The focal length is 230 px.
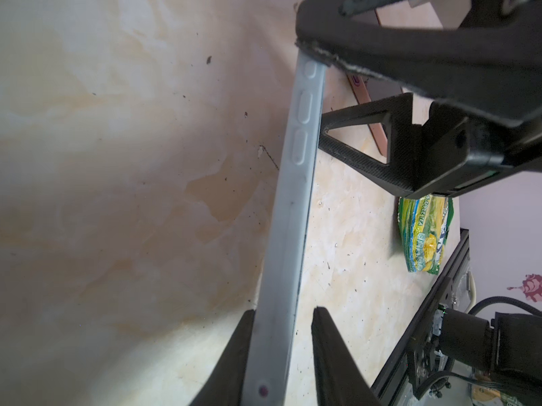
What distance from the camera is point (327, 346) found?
71 millimetres

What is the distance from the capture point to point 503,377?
26.3cm

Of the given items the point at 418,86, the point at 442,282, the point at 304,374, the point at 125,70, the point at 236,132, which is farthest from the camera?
the point at 442,282

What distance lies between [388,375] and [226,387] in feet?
0.921

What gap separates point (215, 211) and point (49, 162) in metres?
0.062

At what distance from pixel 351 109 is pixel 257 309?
0.139 meters

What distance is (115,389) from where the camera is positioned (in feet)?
0.317

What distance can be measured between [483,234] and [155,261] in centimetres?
70.2

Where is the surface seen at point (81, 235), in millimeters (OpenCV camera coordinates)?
(-69, 11, 88)

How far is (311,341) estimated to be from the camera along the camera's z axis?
0.172 metres

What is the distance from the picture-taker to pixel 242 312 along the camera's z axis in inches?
5.11

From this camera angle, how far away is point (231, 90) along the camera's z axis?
0.400 feet

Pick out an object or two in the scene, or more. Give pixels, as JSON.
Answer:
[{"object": "phone case", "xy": [295, 196]}]

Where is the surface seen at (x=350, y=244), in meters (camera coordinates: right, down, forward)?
(0.072, 0.034, 0.201)

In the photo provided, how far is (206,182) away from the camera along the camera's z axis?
11.6 cm

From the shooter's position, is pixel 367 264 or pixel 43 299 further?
pixel 367 264

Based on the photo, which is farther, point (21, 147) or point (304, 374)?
point (304, 374)
